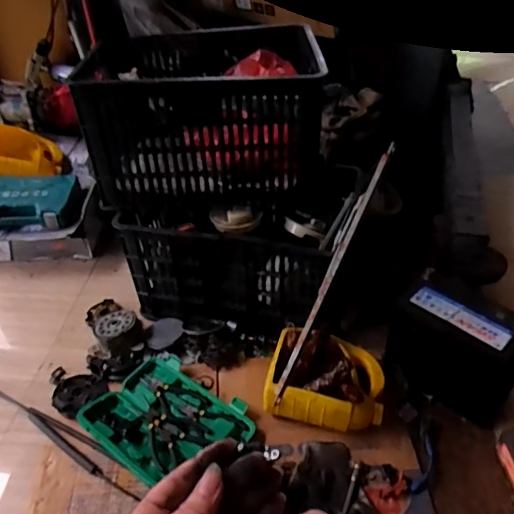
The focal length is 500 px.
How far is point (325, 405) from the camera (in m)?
0.921
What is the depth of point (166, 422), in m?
0.962
